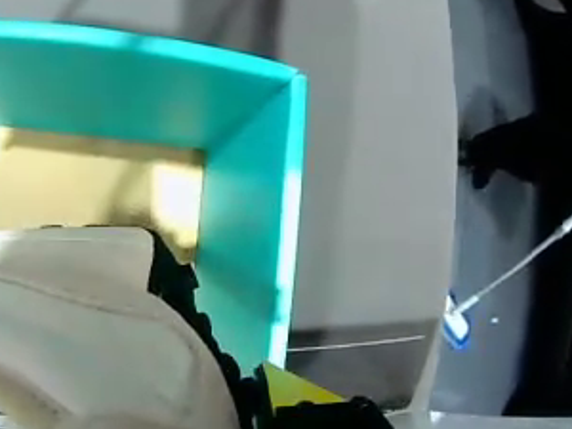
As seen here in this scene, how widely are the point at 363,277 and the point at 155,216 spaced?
0.644 ft

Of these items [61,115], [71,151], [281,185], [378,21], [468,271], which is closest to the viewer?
[281,185]

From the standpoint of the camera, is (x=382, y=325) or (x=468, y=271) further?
(x=468, y=271)

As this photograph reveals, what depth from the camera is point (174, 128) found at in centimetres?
24.3

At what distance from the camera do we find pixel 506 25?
1.80 metres

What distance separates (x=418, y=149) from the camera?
1.311ft

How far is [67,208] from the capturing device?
0.25m

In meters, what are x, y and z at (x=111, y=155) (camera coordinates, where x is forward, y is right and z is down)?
(0.262, -0.121, -0.042)

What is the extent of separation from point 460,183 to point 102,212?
5.149 feet

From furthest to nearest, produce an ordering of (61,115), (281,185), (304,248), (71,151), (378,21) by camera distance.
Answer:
(378,21) → (304,248) → (71,151) → (61,115) → (281,185)

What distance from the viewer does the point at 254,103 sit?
0.20 metres

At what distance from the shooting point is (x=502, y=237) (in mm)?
1719

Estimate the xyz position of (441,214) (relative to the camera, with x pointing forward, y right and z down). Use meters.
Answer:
(0.416, 0.169, 0.000)

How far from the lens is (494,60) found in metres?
1.72

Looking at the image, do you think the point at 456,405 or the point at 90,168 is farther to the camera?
the point at 456,405

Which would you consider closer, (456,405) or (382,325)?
(382,325)

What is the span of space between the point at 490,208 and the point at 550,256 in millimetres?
563

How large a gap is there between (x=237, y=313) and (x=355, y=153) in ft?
0.67

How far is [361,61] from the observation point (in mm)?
366

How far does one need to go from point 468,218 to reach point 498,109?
23.26 inches

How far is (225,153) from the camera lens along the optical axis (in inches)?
9.99

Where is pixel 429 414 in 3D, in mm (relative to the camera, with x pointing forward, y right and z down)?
(370, 157, 209)

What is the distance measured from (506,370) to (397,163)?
78.35 inches
